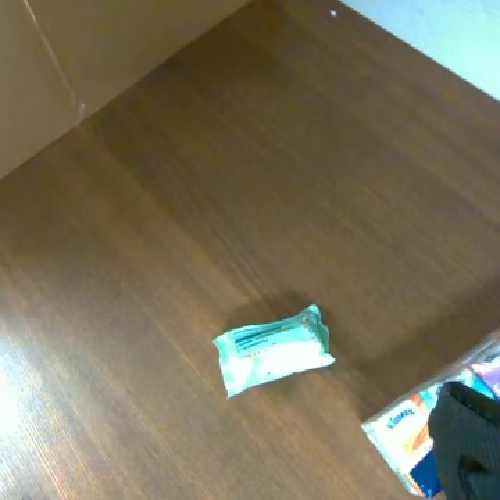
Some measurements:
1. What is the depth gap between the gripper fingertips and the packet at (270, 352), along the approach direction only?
28.1 cm.
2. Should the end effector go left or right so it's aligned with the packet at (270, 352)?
For the packet at (270, 352), it's right.
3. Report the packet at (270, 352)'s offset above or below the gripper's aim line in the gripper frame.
It's 20.9 cm down in the gripper's frame.
